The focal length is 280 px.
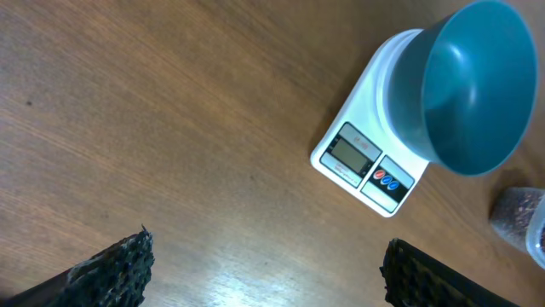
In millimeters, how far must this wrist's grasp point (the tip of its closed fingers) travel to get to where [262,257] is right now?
239

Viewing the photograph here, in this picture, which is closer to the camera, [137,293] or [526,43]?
[137,293]

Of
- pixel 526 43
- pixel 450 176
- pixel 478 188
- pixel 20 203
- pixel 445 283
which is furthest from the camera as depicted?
pixel 478 188

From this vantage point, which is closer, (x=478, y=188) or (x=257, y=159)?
(x=257, y=159)

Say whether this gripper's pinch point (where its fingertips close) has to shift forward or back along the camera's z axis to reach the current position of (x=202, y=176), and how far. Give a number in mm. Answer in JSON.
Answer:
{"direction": "forward", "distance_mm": 183}

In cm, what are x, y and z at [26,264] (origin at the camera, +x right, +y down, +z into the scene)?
(-20.9, 9.4, 23.3)

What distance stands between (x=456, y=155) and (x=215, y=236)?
0.29 m

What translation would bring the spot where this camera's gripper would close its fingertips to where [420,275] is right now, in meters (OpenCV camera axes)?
(0.043, 0.001, -0.017)

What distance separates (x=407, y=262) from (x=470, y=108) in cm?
33.4

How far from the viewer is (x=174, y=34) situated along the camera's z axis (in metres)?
0.25

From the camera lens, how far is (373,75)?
0.31m

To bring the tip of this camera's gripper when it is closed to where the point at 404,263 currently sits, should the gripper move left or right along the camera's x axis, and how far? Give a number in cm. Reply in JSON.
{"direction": "right", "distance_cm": 4.2}

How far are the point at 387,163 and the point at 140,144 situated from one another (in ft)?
0.92

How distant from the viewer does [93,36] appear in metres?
0.23

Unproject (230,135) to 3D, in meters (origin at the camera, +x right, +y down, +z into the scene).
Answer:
(-0.043, -0.019, 0.282)

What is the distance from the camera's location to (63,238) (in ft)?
0.79

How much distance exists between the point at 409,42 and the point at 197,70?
8.95 inches

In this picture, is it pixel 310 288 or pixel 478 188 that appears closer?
pixel 310 288

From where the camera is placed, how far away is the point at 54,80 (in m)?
0.22

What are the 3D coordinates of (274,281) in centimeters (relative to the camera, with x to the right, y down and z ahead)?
(0.2, 15.3, 32.9)

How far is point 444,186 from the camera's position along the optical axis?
42.0 cm

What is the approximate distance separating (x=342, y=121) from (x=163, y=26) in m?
0.20

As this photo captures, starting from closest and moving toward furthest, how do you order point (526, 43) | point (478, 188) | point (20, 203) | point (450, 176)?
1. point (20, 203)
2. point (526, 43)
3. point (450, 176)
4. point (478, 188)

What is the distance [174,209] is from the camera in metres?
0.27

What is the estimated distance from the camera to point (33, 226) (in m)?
0.23

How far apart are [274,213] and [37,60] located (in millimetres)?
255

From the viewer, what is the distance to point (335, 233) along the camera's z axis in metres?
0.35
